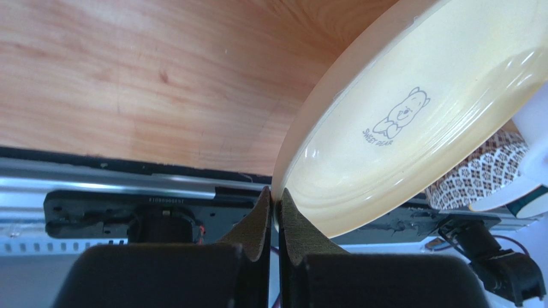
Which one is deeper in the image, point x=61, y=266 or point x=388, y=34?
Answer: point x=61, y=266
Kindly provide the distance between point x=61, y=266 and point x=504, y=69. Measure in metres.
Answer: ~0.460 m
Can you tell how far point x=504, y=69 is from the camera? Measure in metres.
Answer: ~0.167 m
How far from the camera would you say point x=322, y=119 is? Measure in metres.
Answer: ~0.094 m
